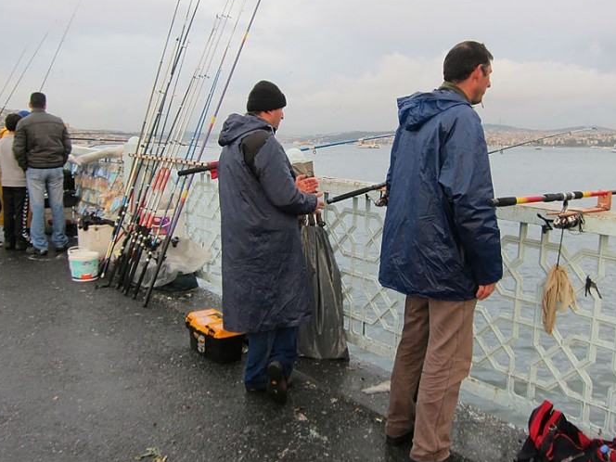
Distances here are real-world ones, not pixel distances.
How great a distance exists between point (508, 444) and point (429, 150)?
1620 millimetres

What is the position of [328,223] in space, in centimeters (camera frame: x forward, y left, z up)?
(418, -16, 6)

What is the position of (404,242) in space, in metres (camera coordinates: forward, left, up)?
(2.56, -0.44, -0.05)

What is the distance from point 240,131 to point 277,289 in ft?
3.10

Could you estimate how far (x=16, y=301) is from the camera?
526cm

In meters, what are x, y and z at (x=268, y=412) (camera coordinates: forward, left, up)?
(3.25, 0.23, -1.06)

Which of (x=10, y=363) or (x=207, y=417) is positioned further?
(x=10, y=363)

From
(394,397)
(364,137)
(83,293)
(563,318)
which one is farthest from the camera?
(563,318)

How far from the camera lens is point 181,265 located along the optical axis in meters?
5.43

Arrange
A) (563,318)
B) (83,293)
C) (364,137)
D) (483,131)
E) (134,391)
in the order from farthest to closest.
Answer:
(563,318) → (83,293) → (364,137) → (134,391) → (483,131)

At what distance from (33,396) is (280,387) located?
1537mm

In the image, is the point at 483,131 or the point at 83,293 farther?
the point at 83,293

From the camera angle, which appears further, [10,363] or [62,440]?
[10,363]

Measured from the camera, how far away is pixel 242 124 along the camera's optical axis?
3195 mm

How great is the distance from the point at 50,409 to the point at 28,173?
447 centimetres

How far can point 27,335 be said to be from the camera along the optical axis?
4429mm

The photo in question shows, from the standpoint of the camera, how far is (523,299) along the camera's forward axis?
3073mm

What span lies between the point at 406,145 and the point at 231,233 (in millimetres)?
1212

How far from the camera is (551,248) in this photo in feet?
9.49

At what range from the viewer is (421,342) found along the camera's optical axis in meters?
2.81

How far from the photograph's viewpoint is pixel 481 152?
2335 millimetres

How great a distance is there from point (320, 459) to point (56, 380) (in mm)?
1919

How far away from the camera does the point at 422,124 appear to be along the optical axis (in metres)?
2.50
